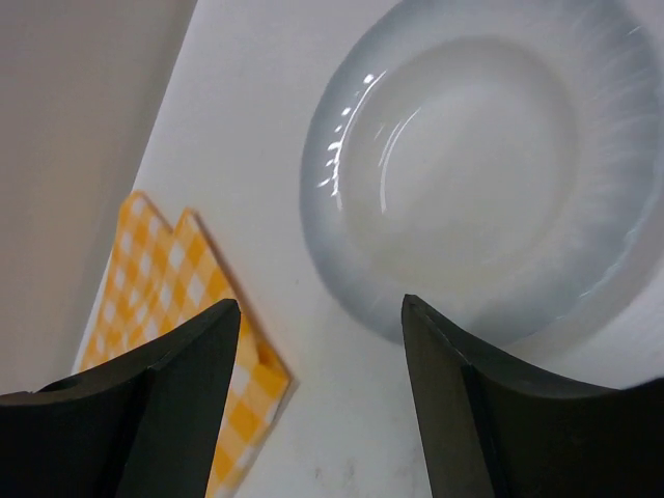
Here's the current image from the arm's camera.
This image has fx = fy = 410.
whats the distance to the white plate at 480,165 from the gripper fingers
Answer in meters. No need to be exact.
0.12 m

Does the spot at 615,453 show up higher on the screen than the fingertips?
no

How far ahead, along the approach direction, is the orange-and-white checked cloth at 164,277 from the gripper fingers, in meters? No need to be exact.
0.18 m

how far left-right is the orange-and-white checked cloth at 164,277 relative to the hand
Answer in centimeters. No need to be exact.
left by 17 cm

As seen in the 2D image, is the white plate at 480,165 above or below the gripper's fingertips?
above

